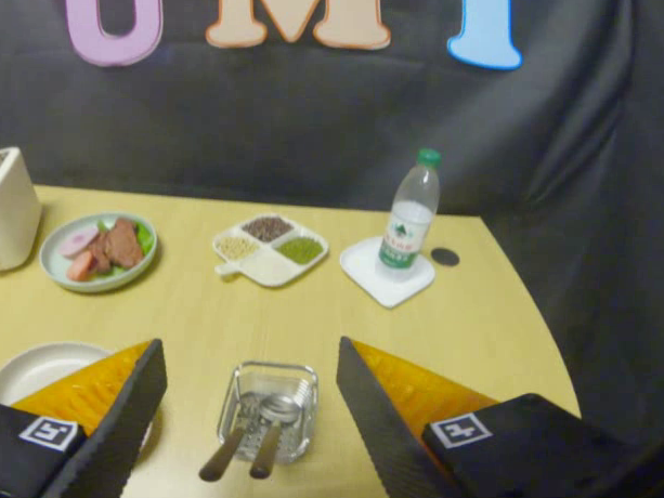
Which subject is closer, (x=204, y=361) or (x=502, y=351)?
(x=204, y=361)

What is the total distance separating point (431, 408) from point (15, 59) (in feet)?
3.329

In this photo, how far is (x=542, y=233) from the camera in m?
0.698

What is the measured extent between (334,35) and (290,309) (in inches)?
21.59

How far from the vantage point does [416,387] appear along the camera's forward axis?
0.113 metres

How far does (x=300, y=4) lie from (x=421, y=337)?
2.162 ft

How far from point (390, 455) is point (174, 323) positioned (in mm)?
414

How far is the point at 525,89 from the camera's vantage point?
58.6 cm

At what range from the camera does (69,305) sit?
1.346 feet

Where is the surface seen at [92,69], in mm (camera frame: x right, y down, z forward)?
(-500, -437, 539)

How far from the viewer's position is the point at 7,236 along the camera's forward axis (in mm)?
393

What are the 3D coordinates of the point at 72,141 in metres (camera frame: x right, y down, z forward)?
(-0.625, -0.291, 0.656)

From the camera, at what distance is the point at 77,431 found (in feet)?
0.197

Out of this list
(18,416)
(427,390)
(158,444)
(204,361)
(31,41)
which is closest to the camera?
(18,416)

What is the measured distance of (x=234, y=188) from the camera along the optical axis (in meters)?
0.781

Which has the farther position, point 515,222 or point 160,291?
point 515,222

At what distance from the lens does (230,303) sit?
18.87 inches
